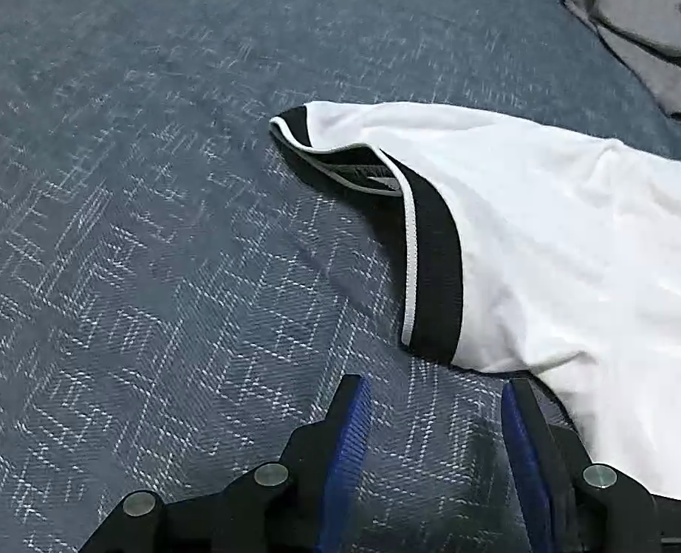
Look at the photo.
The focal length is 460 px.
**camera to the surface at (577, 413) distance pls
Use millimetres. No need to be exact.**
133

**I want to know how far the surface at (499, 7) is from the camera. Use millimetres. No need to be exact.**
352

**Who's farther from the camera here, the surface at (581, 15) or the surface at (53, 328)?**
surface at (581, 15)

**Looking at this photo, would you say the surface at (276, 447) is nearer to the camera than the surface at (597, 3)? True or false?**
True

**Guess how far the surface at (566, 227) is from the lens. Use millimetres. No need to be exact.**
176

